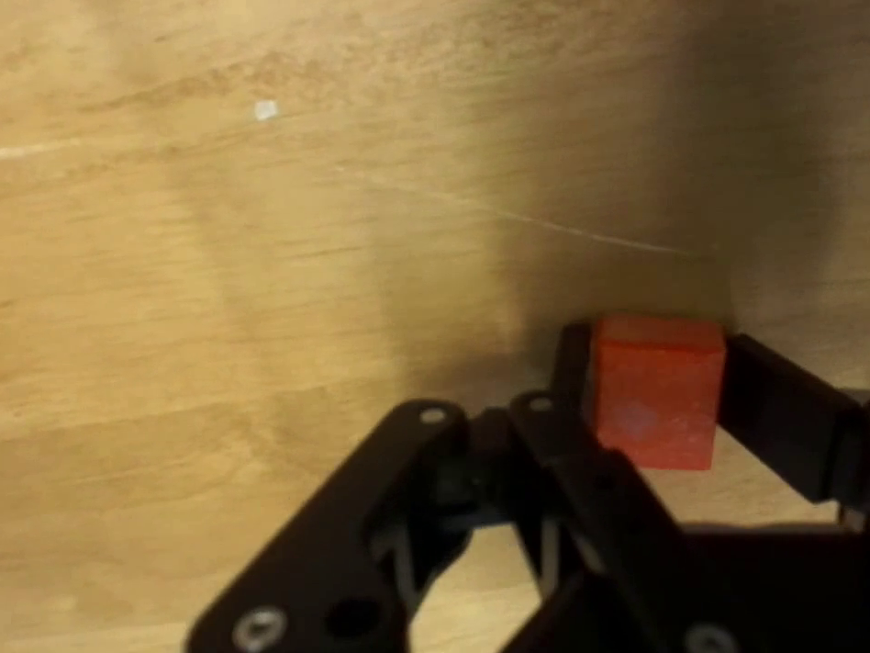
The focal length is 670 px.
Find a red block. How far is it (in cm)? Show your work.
Position in the image: (657, 354)
Opposite edges: (650, 466), (661, 319)
Span in the image = √((661 − 650)² + (466 − 319)²) = 147 px
Actual span ≈ 3.4 cm
Distance = focal length × actual span / span in the image = 670 × 3.4 / 147 = 15.5 cm
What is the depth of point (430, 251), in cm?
16.0
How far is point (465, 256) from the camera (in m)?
0.160
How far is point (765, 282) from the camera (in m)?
0.158
